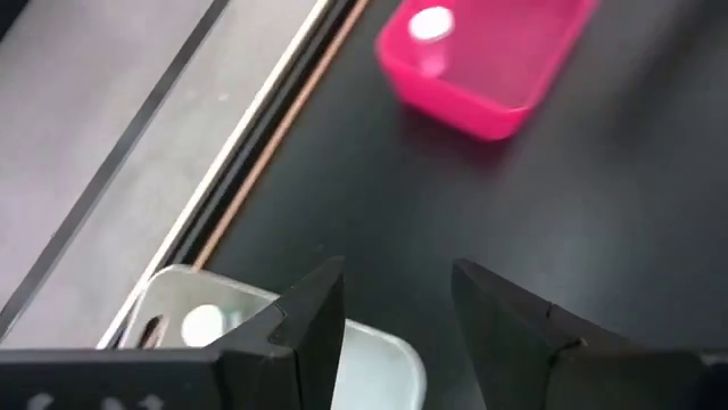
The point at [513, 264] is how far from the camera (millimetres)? 291 mm.
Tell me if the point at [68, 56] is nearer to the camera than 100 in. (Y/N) Y.
